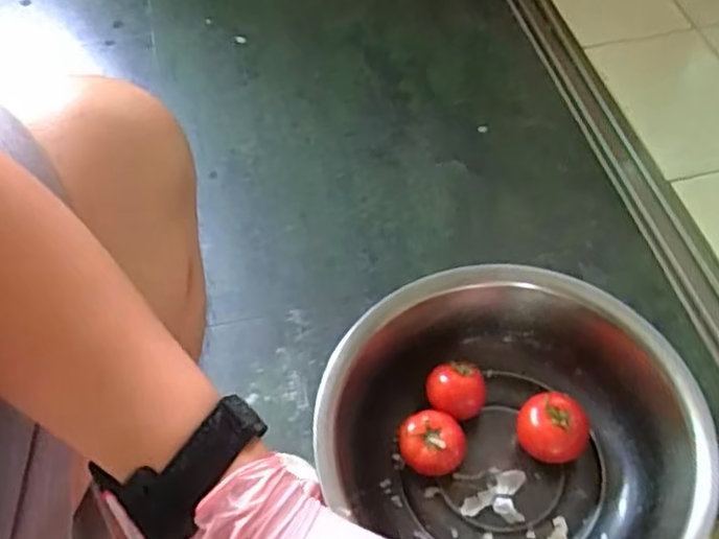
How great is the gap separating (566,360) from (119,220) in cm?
56.4

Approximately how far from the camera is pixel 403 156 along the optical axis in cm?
105.7

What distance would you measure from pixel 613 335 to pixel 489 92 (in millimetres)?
505

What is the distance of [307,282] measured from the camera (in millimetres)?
924

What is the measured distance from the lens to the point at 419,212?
0.997 m

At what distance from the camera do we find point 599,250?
0.935 m

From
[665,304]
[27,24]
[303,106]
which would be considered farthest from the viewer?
[27,24]

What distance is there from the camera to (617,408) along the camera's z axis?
0.792 meters

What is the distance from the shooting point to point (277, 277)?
92.8cm

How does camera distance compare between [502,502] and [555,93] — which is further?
[555,93]

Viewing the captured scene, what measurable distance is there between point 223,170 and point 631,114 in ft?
2.076

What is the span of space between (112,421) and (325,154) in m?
0.762

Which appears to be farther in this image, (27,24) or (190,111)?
(27,24)

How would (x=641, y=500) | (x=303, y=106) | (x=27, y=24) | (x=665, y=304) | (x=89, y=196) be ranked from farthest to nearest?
(x=27, y=24) > (x=303, y=106) > (x=665, y=304) > (x=641, y=500) > (x=89, y=196)

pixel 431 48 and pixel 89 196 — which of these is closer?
pixel 89 196

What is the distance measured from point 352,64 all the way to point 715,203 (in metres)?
0.592

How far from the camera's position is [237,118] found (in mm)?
1102

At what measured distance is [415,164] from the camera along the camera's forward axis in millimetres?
1050

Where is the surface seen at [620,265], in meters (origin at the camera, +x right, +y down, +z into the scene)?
(0.334, -0.005, 0.930)

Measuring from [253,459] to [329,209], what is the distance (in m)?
0.700

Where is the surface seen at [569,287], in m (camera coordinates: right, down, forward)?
(0.229, 0.020, 0.793)

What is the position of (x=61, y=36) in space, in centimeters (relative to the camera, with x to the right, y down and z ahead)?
(-51.2, -40.1, 124.5)

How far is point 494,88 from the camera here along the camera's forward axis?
3.748 ft
